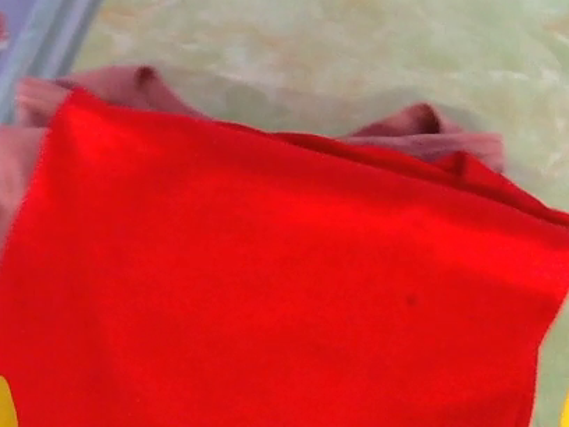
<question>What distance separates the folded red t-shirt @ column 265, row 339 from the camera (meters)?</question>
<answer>0.234</answer>
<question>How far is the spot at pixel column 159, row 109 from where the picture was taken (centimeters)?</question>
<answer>31.0</answer>
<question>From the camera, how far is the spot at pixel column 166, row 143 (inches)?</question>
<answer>9.4</answer>
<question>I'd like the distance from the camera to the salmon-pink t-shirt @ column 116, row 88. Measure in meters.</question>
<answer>0.315</answer>
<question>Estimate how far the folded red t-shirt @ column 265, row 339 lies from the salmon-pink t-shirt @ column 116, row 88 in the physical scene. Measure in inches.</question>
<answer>6.9</answer>
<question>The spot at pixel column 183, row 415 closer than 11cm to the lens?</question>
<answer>no</answer>
